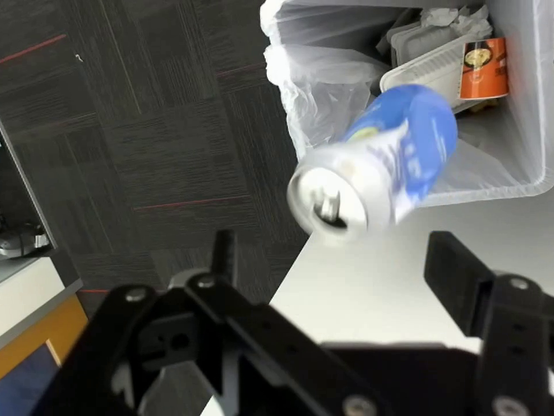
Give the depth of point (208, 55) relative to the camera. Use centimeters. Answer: Its depth is about 155.0 cm.
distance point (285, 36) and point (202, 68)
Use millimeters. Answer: 972 mm or so.
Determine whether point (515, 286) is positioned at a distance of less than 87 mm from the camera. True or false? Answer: False.
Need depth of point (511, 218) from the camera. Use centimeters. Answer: It's roughly 106.0 cm from the lens.
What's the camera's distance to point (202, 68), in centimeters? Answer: Depth: 158.1 cm.
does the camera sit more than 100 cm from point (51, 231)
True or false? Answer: True.
